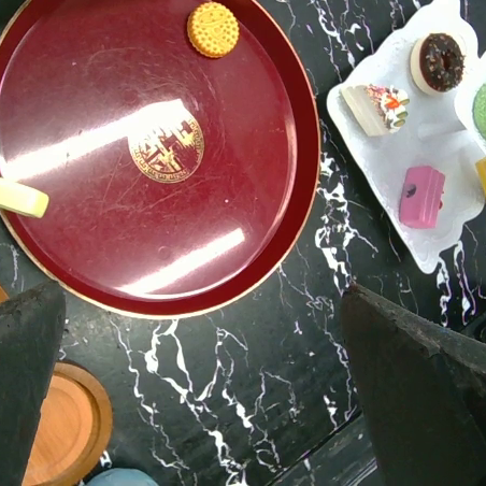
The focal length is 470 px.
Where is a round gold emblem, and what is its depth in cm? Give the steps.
Location: (167, 146)
Edges: (141, 171), (197, 123)
Span in pixels = sqrt((197 - 141)^2 + (171 - 123)^2) = 74 px
Real span: about 6.9 cm
Distance = focal length * real span / span in pixels = 470 * 6.9 / 74 = 43.8 cm
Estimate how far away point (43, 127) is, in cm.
36.6
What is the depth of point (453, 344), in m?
0.09
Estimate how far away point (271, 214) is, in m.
0.46
